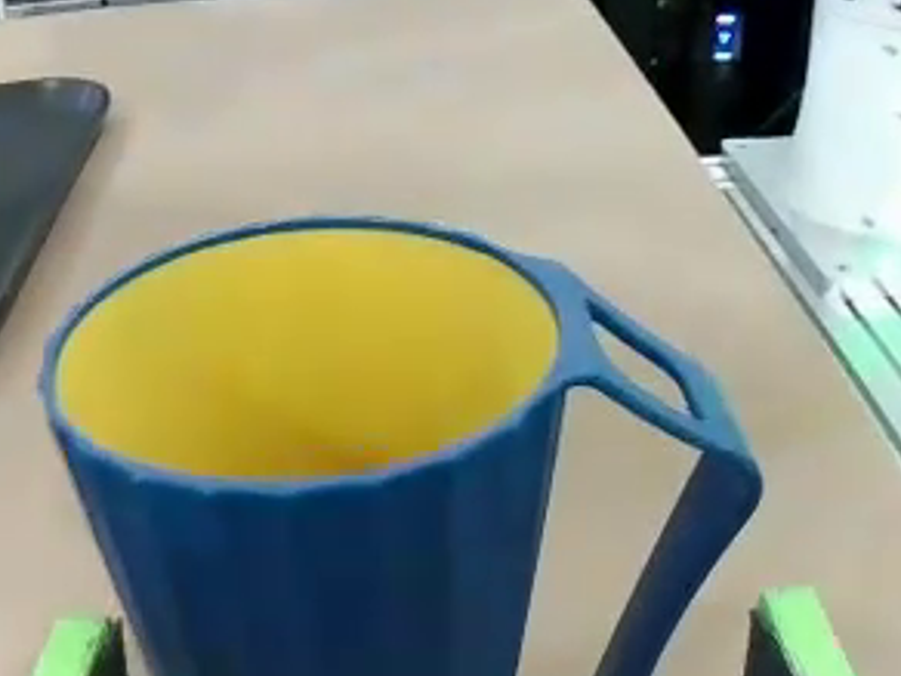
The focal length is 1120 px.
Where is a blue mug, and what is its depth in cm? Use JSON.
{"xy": [303, 412], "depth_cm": 19.4}
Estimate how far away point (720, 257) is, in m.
0.431
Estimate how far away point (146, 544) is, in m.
0.140
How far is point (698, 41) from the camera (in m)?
2.630
